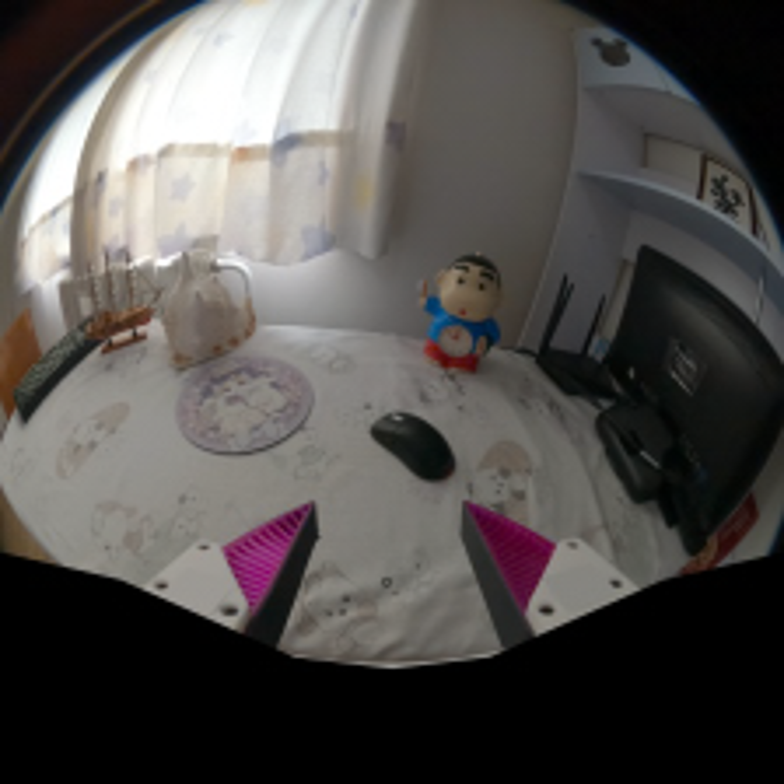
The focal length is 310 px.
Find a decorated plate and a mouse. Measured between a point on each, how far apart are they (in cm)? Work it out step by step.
Decorated plate: pixel (236, 404), depth ≈ 41.9 cm
Mouse: pixel (414, 442), depth ≈ 39.0 cm
Difference across the image ≈ 26.7 cm
Depth difference = 41.9 − 39.0 = 2.9 cm
Total distance = √(difference across the image² + depth difference²) = √(26.7² + 2.9²) = 26.9 cm
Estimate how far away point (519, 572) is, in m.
0.09
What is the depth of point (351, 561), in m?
0.28
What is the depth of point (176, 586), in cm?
6.2
